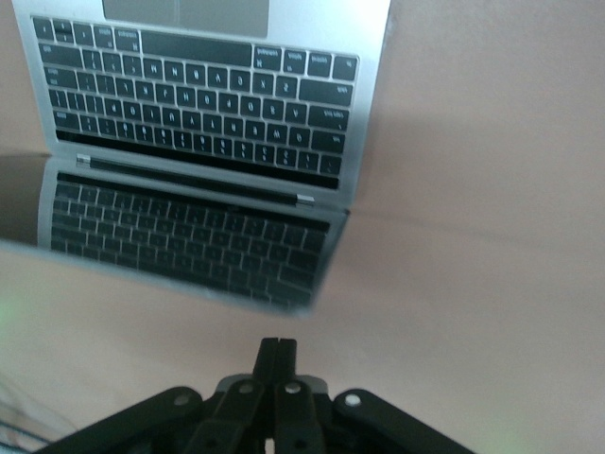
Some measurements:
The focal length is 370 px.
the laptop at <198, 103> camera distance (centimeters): 29.7
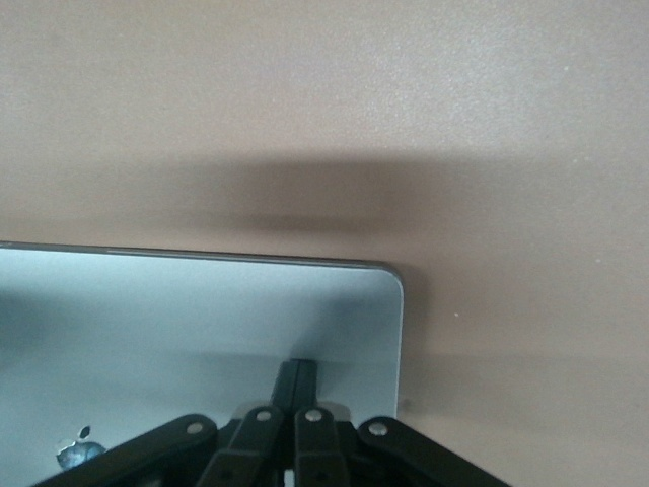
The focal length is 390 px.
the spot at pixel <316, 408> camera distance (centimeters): 12.0
